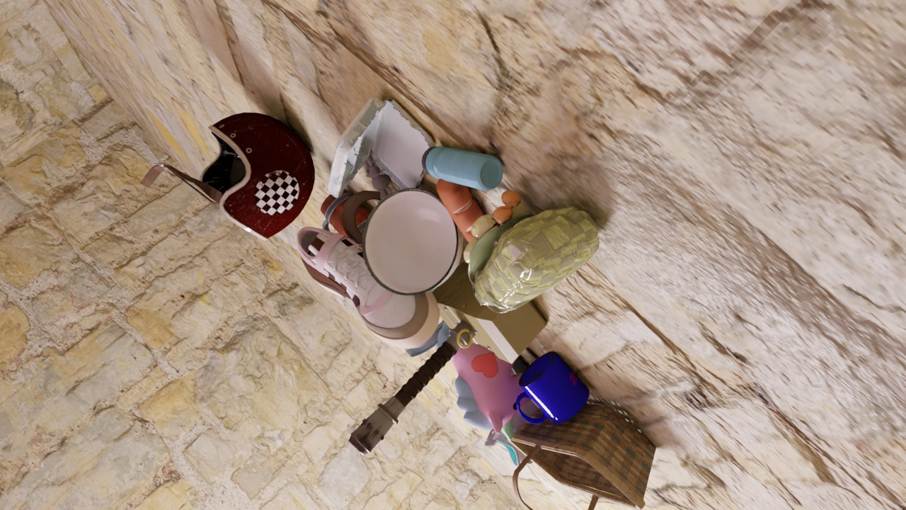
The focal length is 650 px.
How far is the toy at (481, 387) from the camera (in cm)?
113.6
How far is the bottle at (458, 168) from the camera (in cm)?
77.0
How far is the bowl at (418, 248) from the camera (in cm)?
95.3
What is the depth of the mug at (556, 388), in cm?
105.5
